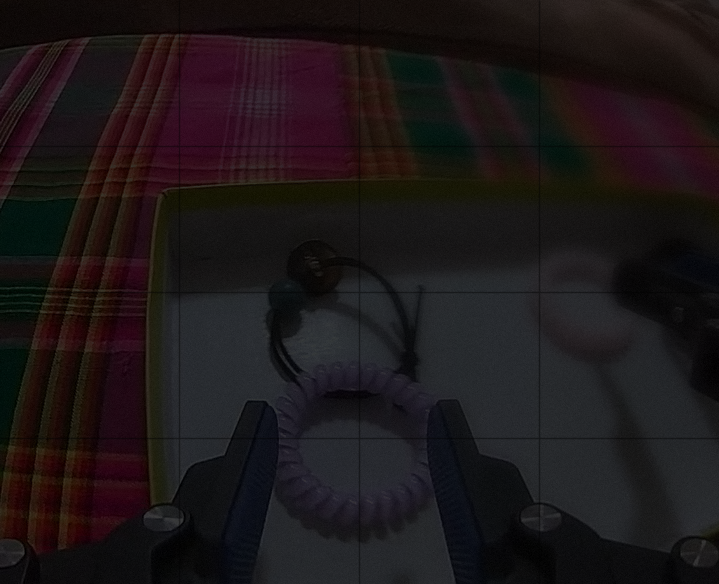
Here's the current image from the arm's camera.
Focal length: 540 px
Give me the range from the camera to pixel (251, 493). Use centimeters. Maybe 9.3 cm.
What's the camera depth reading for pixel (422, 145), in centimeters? Close to 27.2 cm.
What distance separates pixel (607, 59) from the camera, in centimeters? Pixel (607, 59) sits about 66.8 cm away.
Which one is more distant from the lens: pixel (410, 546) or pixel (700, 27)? pixel (700, 27)
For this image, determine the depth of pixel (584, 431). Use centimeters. I'd say 18.1 cm.
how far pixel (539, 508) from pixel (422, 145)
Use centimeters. 22.3 cm
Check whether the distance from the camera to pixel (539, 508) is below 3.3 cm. No.
